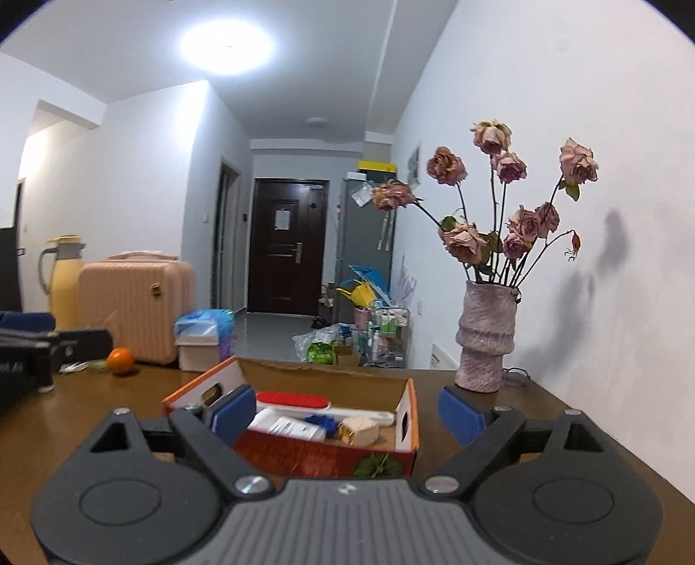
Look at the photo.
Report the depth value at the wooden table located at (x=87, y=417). 0.38 metres.
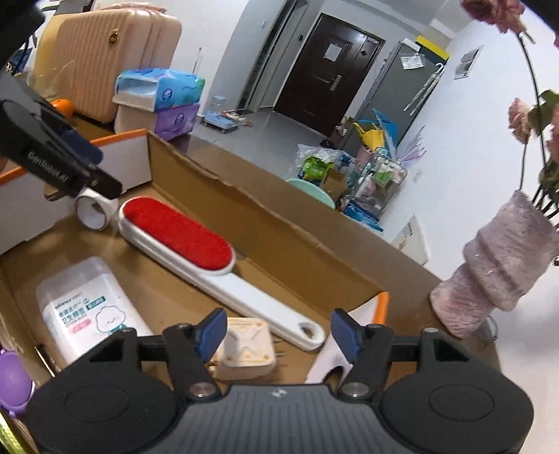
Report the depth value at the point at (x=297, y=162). 2.44 metres.
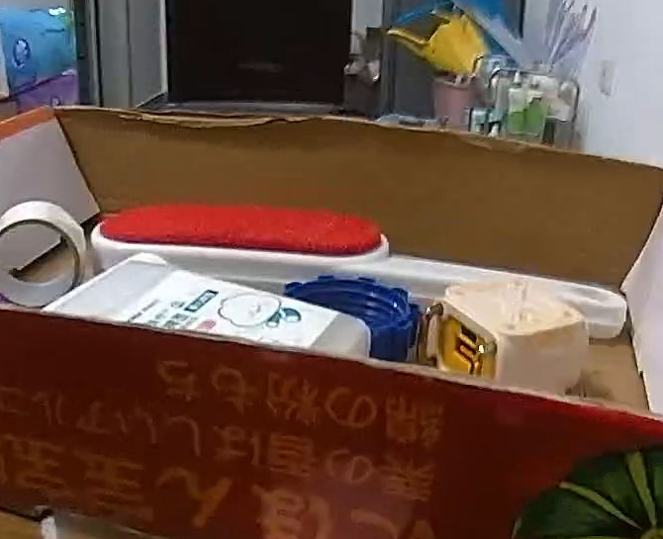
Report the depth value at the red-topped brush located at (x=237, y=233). 0.31 metres.
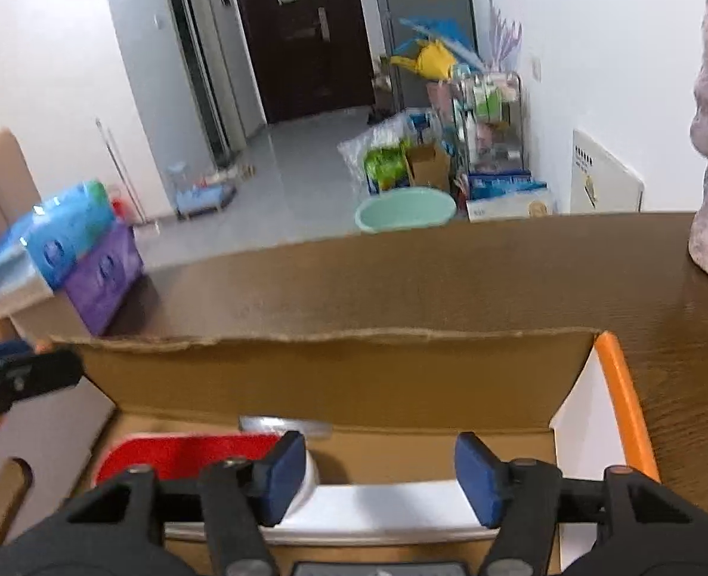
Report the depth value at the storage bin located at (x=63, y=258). 0.32 metres.
